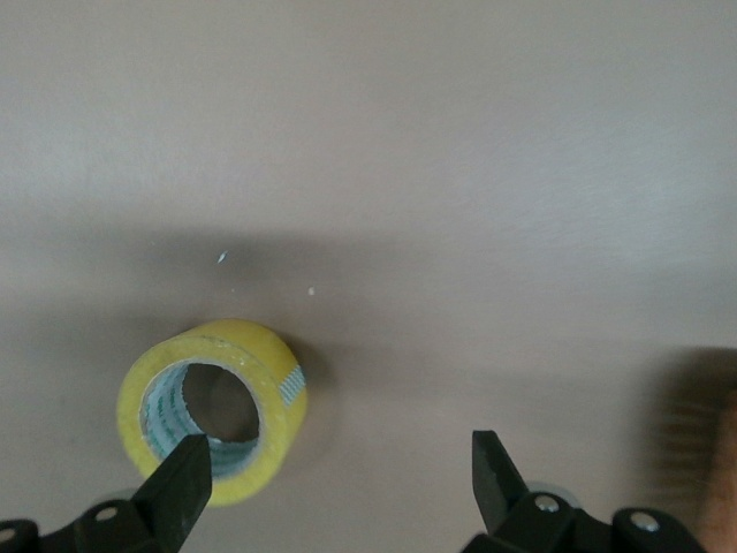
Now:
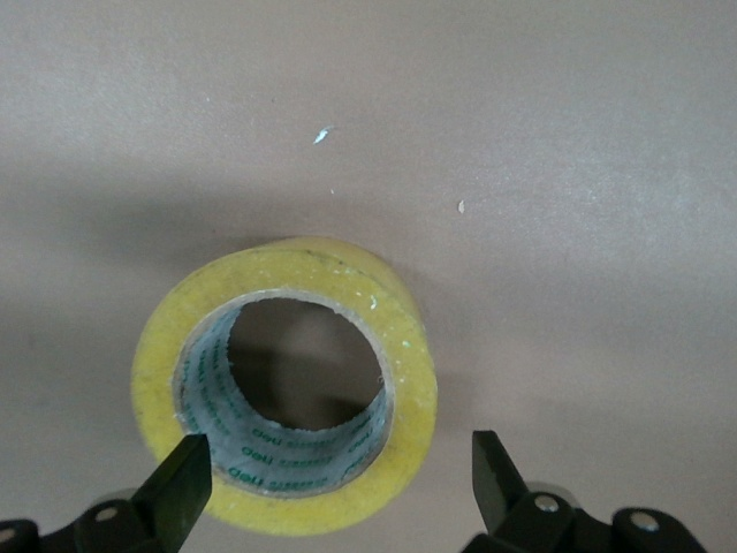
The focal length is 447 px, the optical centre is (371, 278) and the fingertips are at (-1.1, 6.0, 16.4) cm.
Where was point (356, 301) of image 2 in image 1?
[233, 361]
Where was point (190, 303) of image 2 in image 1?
[144, 371]
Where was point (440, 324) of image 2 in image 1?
[311, 365]
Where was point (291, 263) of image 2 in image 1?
[195, 343]
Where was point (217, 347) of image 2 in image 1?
[172, 393]
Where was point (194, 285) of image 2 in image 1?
[144, 360]
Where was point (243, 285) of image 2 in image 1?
[171, 358]
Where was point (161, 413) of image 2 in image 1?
[135, 436]
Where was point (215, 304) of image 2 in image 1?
[157, 370]
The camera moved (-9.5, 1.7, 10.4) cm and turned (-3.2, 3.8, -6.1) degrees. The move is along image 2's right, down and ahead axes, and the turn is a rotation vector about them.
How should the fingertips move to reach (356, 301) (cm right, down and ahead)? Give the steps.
Same point in image 1: (233, 361)
Lens distortion: small
With the camera's turn undone = (233, 361) rotated by (3.2, -3.8, 6.1) degrees = (194, 320)
Disparity in x = 194 - 356 = -162 px
Pixels from centre = 194 - 371 = -177 px
Depth = (focal length * move right - pixels from centre * move ahead) / disparity = (447 * (-9.5) - (-177) * 10.4) / (-162) = (-4246.5 - (-1840.8)) / (-162) = -2405.7 / (-162) = 14.8 cm
Right of the camera = (x - centre x) * depth / focal length = (356 - 371) * 14.8 / 447 = -0.5 cm
Down from the camera = (y - centre y) * depth / focal length = (301 - 278) * 14.8 / 447 = 0.8 cm
Offset = (right, down, depth) - fingertips = (-0.5, 0.8, 14.8) - (-1.1, 6.0, 16.4) = (0.6, -5.2, -1.6) cm
Between the fingers? no
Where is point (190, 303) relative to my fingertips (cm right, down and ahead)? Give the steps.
Same point in image 1: (144, 371)
Lens distortion: small
With the camera's turn undone = (144, 371) rotated by (3.2, -3.8, 6.1) degrees = (100, 321)
Disparity in x = 100 - 190 = -90 px
Pixels from centre = 100 - 371 = -271 px
Depth = (focal length * move right - pixels from centre * move ahead) / disparity = (447 * (-9.5) - (-271) * 10.4) / (-90) = (-4246.5 - (-2818.4)) / (-90) = -1428.1 / (-90) = 15.9 cm
Right of the camera = (x - centre x) * depth / focal length = (190 - 371) * 15.9 / 447 = -6.4 cm
Down from the camera = (y - centre y) * depth / focal length = (303 - 278) * 15.9 / 447 = 0.9 cm
Offset = (right, down, depth) - fingertips = (-6.4, 0.9, 15.9) - (-1.1, 6.0, 16.4) = (-5.3, -5.1, -0.5) cm
Between the fingers? no
